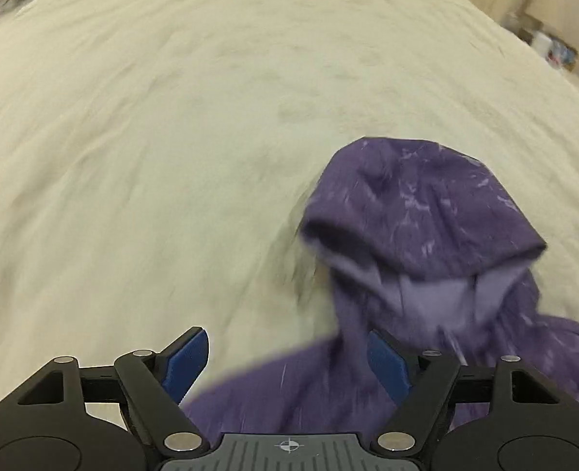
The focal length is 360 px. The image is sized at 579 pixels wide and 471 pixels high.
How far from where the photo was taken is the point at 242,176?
0.330 m

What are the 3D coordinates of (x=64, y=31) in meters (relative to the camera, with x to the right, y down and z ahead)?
(-0.423, -0.395, 0.506)

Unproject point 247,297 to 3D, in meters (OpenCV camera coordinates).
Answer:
(-0.030, 0.044, 0.253)

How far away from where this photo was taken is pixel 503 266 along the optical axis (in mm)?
283

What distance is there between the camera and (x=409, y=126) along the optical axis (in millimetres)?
436

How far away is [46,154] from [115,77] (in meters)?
0.169

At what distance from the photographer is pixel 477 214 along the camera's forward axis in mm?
317

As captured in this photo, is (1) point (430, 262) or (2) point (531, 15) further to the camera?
(2) point (531, 15)

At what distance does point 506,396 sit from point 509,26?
1.746 m

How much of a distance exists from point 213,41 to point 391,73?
0.292m

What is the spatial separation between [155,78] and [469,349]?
46.7 centimetres

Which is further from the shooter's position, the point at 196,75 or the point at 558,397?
the point at 196,75

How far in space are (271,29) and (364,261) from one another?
511mm

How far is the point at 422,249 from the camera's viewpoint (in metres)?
0.306

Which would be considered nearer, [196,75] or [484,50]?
[196,75]

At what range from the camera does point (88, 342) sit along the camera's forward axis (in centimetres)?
20.7

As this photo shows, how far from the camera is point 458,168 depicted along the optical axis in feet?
1.165

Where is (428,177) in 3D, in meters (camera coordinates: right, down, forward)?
(0.149, -0.063, 0.366)

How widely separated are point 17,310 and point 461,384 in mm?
276

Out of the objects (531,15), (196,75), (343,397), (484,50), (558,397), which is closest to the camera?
(558,397)

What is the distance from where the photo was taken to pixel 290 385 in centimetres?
20.6

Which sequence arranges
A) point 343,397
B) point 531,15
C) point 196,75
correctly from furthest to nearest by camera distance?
point 531,15 > point 196,75 > point 343,397

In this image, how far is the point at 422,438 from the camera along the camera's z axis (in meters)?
0.059
